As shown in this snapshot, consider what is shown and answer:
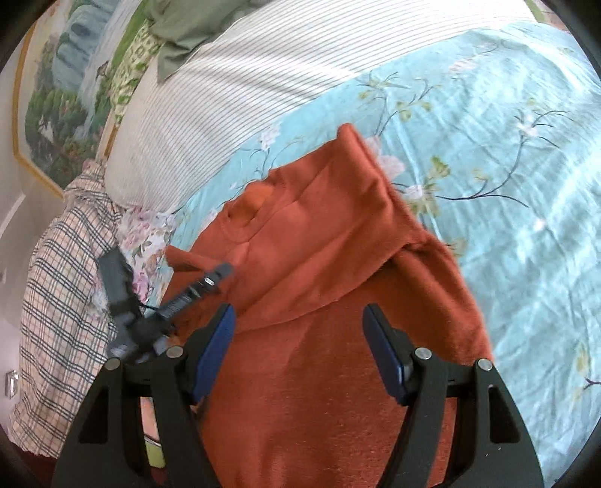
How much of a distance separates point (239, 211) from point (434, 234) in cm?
32.9

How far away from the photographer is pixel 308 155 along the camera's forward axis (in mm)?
331

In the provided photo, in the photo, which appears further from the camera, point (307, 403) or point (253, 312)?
point (253, 312)

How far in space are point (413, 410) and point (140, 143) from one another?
0.73 m

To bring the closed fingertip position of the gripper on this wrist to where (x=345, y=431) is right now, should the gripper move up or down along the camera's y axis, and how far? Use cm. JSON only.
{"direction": "down", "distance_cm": 8.5}

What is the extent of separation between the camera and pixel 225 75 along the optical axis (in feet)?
1.21

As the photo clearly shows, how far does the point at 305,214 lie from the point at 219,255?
161 millimetres

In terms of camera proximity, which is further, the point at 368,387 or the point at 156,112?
the point at 156,112

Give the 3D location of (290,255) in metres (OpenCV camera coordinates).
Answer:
(-0.009, 0.009, 0.271)

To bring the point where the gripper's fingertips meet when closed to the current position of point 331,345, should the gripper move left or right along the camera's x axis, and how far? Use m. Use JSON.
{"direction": "right", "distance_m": 0.026}

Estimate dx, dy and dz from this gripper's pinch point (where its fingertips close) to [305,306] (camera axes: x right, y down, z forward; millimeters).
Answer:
(5, 18, 84)

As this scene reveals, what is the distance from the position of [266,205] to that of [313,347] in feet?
0.77

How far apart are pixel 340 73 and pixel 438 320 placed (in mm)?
468

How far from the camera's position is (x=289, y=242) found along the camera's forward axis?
28.7 cm

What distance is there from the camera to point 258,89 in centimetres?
40.1

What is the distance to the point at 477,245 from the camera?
0.429 ft

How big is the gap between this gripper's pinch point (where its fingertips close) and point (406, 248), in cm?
9.2

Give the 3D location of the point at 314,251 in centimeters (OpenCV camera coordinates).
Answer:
(1.7, 0.4, 24.7)

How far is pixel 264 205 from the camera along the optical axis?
1.173ft

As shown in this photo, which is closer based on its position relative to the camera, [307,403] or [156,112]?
[307,403]

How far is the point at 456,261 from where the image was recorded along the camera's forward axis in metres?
0.14

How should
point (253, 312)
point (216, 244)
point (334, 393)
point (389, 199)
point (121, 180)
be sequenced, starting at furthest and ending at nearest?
point (121, 180)
point (216, 244)
point (253, 312)
point (389, 199)
point (334, 393)

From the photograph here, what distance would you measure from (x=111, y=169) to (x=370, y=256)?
2.831 feet

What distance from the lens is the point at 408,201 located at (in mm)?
198

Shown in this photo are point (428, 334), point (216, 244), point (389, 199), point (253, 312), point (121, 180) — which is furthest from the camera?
point (121, 180)

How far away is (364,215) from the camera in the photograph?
0.22 m

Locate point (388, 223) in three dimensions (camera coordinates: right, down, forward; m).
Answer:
(0.075, -0.021, 0.182)
